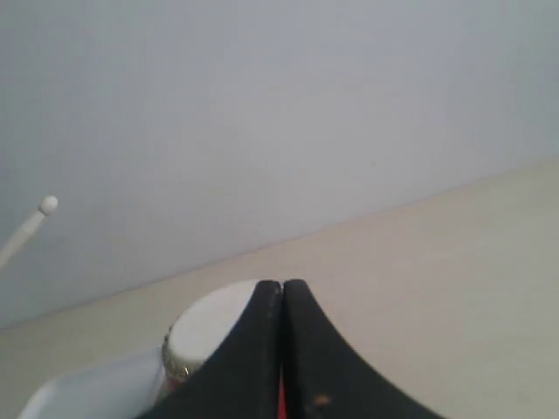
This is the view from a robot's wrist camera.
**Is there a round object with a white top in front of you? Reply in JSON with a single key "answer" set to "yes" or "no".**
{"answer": "yes"}

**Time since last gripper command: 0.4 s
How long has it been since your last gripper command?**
It has been 0.4 s since my last gripper command.

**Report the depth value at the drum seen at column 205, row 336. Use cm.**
I'd say 35 cm.

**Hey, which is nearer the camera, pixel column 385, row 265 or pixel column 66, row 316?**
Going with pixel column 385, row 265.

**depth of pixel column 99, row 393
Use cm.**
51 cm, roughly.

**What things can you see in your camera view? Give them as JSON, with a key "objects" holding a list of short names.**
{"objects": ["dark gripper", "round object with a white top and red side", "white stick with a rounded tip", "pale tray-like object", "beige surface", "plain pale wall"]}

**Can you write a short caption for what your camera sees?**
A dark gripper reaches toward a round, white-topped object on a beige surface beside a plain pale wall.

